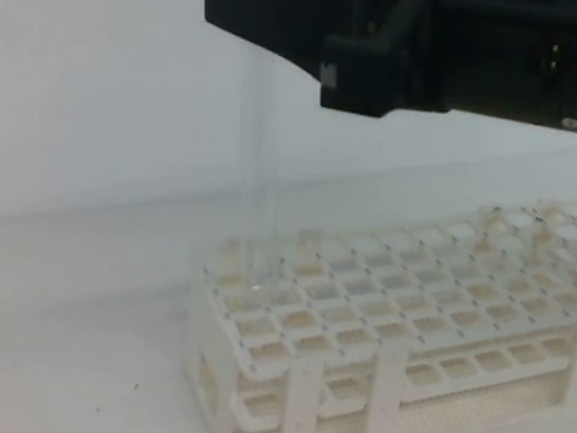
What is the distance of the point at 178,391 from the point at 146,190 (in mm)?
195

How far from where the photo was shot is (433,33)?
28.7 centimetres

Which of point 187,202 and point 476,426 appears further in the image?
point 187,202

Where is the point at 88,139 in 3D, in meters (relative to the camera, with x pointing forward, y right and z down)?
(0.600, -0.127, -0.049)

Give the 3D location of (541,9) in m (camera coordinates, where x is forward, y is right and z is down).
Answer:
(0.269, 0.076, -0.062)

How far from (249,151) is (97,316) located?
162 mm

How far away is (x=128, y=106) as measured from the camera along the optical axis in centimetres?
59.8

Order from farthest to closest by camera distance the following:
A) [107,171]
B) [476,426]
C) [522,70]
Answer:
[107,171]
[476,426]
[522,70]

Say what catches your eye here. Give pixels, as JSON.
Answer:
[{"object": "clear glass test tube", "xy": [258, 130]}, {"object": "rack", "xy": [439, 314]}]

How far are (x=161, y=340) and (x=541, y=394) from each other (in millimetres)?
204

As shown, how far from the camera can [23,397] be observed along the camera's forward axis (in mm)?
462

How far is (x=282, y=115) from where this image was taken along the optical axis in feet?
2.070

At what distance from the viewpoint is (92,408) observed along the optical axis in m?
0.456

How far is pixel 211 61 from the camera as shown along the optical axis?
0.600 meters

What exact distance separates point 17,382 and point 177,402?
3.17 inches

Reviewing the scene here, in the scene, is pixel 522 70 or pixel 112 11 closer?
pixel 522 70

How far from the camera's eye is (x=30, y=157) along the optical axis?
594mm

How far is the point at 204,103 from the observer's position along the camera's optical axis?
0.612 m
